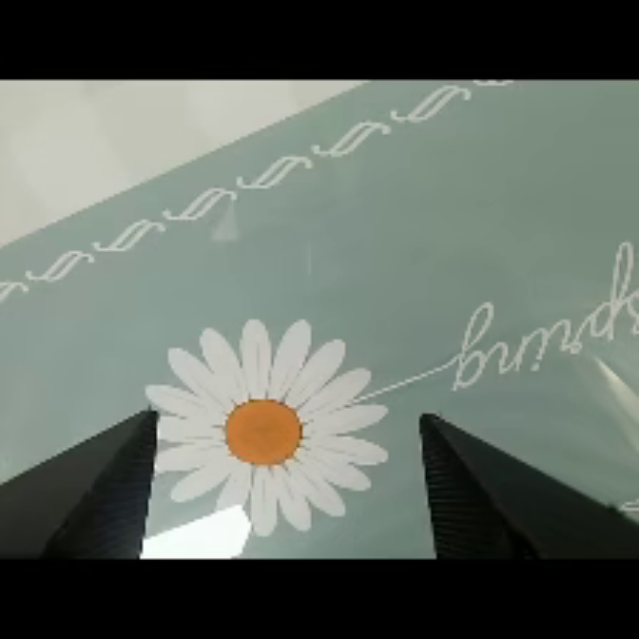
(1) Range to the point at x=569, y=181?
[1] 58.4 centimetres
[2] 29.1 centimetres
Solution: 2
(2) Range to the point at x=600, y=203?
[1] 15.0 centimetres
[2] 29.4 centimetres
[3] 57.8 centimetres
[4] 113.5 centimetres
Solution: 2
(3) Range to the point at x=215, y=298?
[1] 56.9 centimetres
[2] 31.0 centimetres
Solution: 2
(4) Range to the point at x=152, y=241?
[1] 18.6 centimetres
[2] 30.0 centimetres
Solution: 2
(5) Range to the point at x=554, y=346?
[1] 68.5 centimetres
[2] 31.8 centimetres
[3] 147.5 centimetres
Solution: 2
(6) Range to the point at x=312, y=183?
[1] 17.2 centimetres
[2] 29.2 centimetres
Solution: 2
